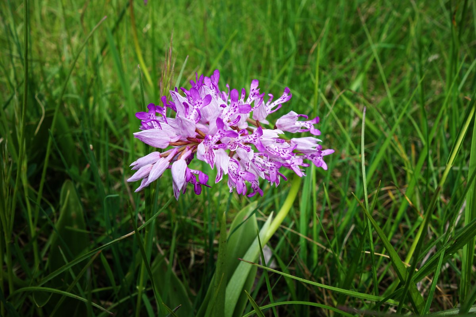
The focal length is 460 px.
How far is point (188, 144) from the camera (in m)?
0.140
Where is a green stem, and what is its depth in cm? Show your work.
Pixel: (283, 209)
Opposite edges: (263, 245), (300, 177)
Span in the image = sqrt((300 - 263)^2 + (245 - 177)^2) = 77 px
Actual span ≈ 2.8 cm
Distance = focal length * actual span / span in the image = 460 * 2.8 / 77 = 16.7 cm
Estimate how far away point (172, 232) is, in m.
0.213
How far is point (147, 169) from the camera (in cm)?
13.3
